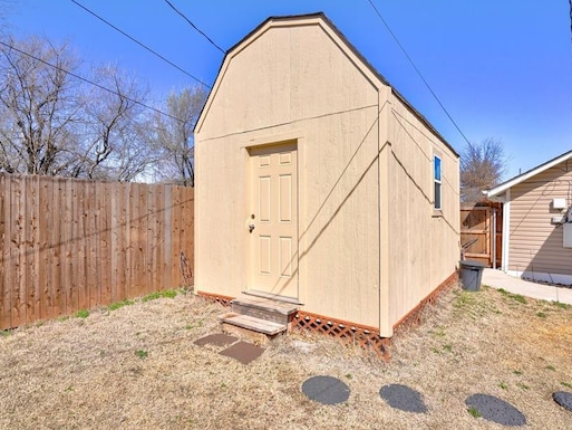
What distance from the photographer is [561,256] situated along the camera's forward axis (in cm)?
816

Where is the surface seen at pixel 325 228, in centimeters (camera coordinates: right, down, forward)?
(50, 17, 404)

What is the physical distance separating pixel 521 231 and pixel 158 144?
15.1m

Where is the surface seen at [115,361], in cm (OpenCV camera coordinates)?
(-182, 156, 345)

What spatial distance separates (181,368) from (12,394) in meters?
1.37

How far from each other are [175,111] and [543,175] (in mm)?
15204

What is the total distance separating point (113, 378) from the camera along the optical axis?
3095 mm

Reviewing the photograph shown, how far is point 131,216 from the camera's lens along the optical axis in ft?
18.1

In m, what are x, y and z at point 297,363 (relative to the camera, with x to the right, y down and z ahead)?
(0.12, 1.59, 3.42)

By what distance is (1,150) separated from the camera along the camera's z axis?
10.4 m

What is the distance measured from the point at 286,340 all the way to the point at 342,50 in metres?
3.64

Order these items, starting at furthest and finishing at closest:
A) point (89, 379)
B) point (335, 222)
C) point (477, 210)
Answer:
point (477, 210) → point (335, 222) → point (89, 379)

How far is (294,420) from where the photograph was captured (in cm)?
249

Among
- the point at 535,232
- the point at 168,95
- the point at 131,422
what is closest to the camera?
the point at 131,422

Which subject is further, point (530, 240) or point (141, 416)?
point (530, 240)

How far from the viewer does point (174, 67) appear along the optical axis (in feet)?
26.2

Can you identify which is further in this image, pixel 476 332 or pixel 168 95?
pixel 168 95

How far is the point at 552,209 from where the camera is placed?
830 centimetres

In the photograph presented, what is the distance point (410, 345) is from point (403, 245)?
4.00 ft

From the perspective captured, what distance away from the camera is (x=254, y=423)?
245cm

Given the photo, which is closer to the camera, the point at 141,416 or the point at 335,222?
the point at 141,416

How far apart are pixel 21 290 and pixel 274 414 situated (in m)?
3.84

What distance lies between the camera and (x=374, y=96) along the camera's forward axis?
3.67 m
